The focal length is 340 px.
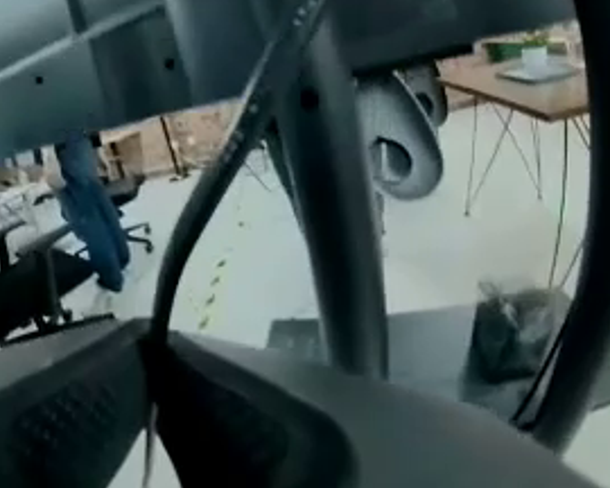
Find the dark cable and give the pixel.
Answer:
(308, 21)

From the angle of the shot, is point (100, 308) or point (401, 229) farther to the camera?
point (401, 229)

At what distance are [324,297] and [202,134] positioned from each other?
11.582ft

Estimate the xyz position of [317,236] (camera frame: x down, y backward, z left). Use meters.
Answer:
(-0.005, -0.237, -0.008)

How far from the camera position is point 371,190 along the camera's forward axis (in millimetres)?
229

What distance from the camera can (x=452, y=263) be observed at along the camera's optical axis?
5.775 ft

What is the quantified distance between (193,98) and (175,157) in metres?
3.506

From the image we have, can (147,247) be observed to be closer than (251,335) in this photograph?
No

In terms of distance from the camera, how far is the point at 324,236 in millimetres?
236

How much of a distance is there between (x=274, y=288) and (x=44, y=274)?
3.647 ft

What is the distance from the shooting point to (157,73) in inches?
10.94

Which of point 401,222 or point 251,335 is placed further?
point 401,222

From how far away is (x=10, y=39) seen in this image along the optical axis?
0.263 m

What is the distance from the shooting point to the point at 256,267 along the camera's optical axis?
6.636ft

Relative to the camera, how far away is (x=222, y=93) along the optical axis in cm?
27.8

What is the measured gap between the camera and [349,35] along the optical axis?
0.249 metres

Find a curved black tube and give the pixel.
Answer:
(606, 21)

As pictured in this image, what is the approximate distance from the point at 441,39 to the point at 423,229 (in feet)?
6.257

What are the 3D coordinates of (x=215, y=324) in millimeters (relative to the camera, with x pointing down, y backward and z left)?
(389, -1633, 396)
